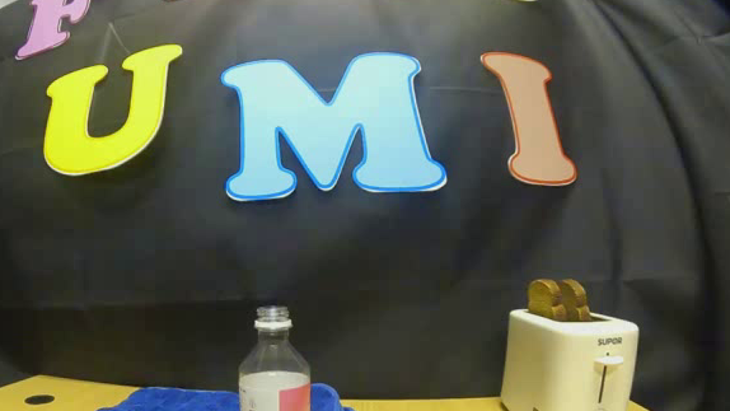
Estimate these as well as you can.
How far is the point at 538,264 from me, looking through this camera? In m, please. Leave out the unit. -> 0.608
Find the distance between the point at 185,386 and the point at 102,82. In m, please. Leave out the unit. -> 0.683
Where in the image can you see the toaster? -> 567,376
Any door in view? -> No
